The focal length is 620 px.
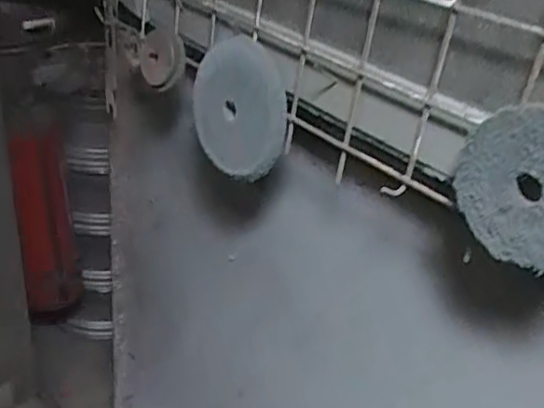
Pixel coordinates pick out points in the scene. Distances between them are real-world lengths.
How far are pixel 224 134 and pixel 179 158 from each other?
16.4cm

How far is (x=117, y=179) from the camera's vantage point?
795 mm

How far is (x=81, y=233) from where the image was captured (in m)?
1.532

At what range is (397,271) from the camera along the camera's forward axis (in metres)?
0.496

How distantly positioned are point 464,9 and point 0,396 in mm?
1488

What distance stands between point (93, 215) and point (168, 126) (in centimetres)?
92.2

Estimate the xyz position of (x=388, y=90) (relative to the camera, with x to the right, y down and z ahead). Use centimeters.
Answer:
(7.3, -7.1, 38.7)

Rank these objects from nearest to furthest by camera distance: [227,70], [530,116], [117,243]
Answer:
[530,116]
[227,70]
[117,243]

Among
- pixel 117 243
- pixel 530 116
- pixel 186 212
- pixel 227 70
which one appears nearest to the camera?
pixel 530 116

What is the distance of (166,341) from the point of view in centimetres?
84.2

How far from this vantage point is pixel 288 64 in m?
0.445

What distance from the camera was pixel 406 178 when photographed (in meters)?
0.392

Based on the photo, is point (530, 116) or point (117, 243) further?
point (117, 243)

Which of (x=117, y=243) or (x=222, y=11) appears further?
(x=117, y=243)

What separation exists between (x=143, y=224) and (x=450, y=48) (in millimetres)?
498

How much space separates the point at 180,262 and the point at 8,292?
0.849m

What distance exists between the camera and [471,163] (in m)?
0.342

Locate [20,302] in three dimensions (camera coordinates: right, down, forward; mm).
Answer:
(-601, 235, 1452)

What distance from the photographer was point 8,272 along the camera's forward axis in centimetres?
140.2

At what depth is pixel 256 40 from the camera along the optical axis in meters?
0.475

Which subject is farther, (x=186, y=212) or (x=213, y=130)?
(x=186, y=212)

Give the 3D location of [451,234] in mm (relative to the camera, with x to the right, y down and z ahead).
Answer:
(120, 20, 418)

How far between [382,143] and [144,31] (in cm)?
30.3
